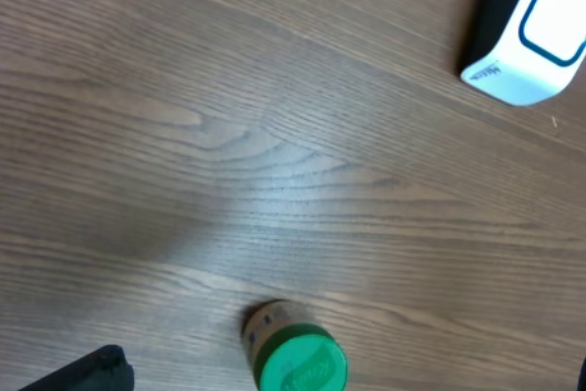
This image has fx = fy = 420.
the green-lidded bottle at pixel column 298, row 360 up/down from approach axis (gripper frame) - 14 cm down
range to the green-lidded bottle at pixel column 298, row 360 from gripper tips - 20 cm
